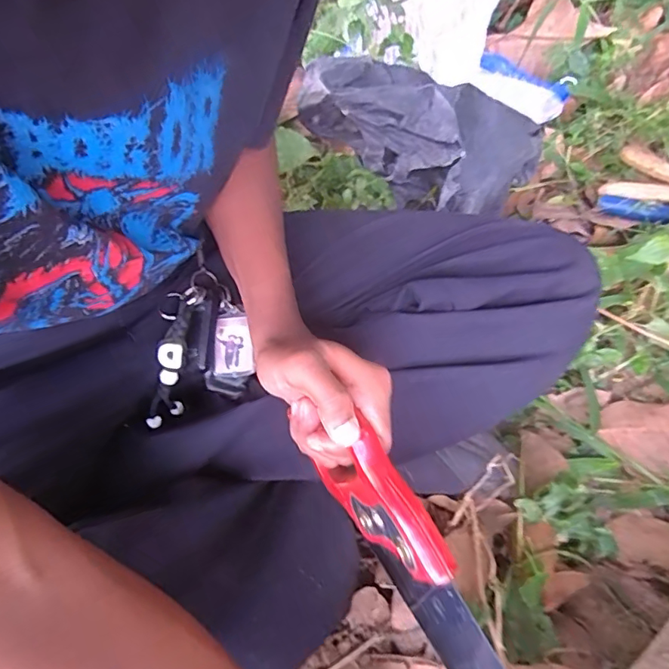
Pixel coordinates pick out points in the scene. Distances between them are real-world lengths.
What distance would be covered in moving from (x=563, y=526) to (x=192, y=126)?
0.411 meters

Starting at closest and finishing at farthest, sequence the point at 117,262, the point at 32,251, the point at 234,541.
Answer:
the point at 32,251 → the point at 117,262 → the point at 234,541

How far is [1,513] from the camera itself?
17.4 cm

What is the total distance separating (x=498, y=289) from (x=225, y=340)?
0.725 feet

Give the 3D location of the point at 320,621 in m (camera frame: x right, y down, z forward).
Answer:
(-0.010, 0.216, 0.377)

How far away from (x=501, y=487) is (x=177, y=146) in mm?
380

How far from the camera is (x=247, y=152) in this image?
0.363m

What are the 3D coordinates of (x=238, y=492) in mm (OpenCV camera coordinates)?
(-75, 124, 395)

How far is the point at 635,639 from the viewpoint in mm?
401

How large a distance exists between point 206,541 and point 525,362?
269 millimetres

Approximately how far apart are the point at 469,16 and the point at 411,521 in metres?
0.795

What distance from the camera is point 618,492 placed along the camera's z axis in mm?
480

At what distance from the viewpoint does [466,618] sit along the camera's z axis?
0.877 feet

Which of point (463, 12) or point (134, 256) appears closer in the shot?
point (134, 256)

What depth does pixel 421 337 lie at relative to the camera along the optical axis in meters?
0.379

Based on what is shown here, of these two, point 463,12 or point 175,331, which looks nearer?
point 175,331

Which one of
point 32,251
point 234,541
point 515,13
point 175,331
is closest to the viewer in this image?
point 32,251

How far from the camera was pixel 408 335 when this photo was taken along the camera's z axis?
379 mm

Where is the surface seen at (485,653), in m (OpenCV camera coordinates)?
(0.079, 0.166, 0.261)

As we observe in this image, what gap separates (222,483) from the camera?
15.37 inches

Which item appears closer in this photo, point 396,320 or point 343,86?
point 396,320

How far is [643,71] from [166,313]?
2.511ft

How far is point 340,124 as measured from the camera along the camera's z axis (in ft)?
2.095
